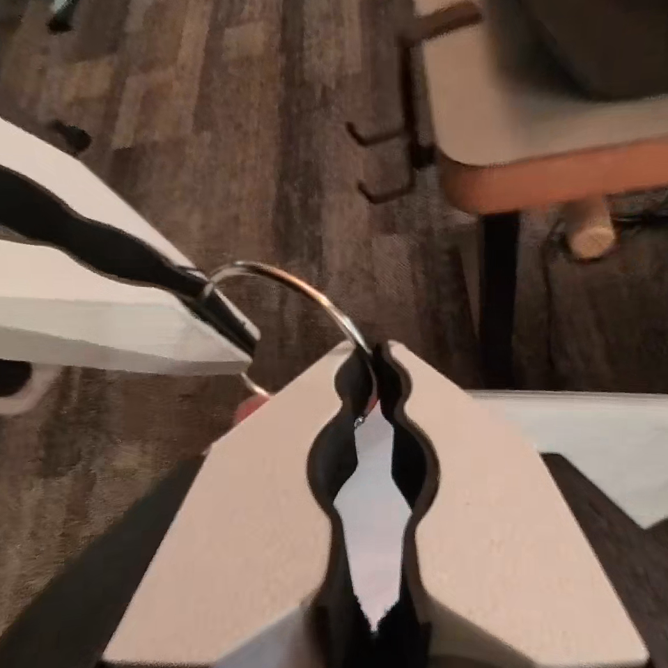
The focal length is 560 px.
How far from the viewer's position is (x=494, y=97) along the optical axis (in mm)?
303

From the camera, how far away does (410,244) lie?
4.248 feet

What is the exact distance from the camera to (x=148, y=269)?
0.483ft

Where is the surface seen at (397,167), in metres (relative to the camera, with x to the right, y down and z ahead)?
(0.165, -0.400, 1.445)

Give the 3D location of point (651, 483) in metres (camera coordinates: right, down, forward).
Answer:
(0.120, 0.056, 0.196)

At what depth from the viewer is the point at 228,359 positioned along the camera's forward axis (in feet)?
0.482

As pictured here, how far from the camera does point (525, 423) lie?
164mm

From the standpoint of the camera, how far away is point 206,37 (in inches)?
78.59

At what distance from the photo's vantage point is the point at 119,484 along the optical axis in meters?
1.128

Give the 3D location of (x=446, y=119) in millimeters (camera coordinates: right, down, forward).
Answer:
(60, -108, 302)

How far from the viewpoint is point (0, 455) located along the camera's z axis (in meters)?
1.241

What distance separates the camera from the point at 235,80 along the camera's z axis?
182.2cm
